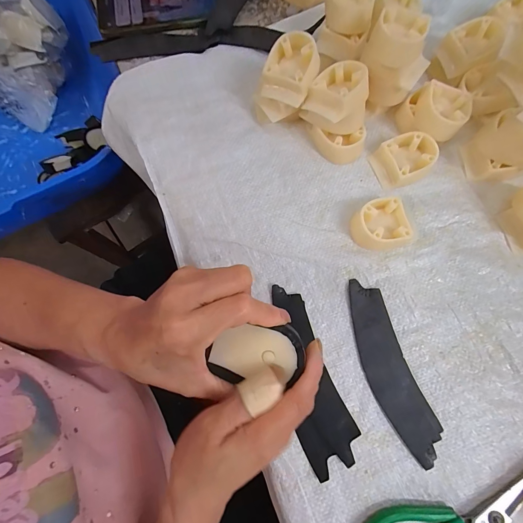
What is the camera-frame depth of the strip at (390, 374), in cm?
26.9
